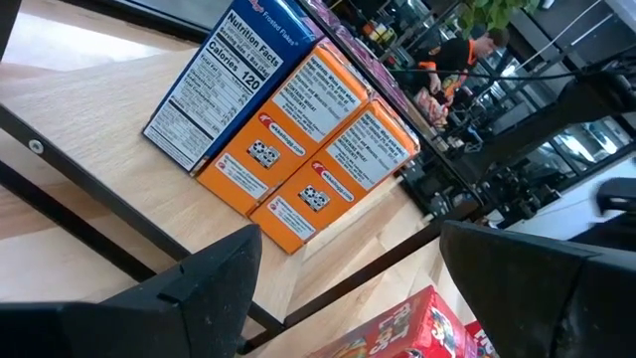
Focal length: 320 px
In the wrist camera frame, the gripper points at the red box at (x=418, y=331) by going down.
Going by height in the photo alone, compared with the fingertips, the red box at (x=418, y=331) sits lower.
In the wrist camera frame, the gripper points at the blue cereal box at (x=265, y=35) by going up.
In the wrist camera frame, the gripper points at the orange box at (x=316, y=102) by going up.
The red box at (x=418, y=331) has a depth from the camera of 0.160 m.
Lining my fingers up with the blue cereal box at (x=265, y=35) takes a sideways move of 0.037 m to the left.
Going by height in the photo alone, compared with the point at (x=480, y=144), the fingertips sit lower.
